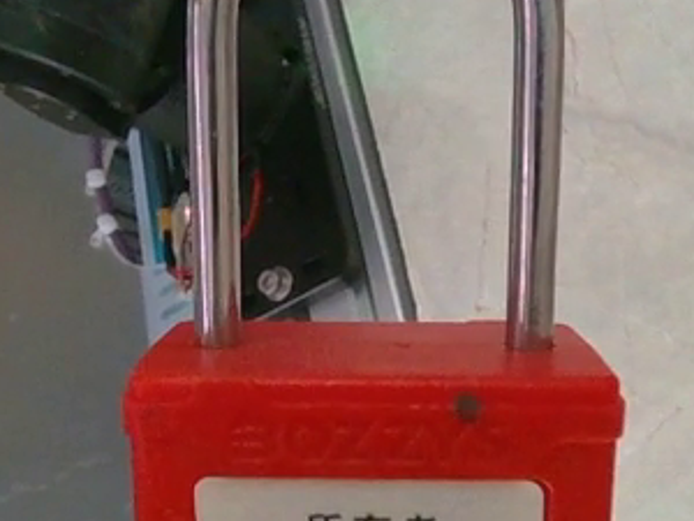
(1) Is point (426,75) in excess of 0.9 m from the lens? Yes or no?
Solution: No.
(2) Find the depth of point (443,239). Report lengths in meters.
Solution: 0.329 m.
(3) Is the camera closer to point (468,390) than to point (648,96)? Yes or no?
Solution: Yes.
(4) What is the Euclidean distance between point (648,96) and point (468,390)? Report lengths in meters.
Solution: 0.250 m.
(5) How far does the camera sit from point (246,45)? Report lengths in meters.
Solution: 0.357 m.
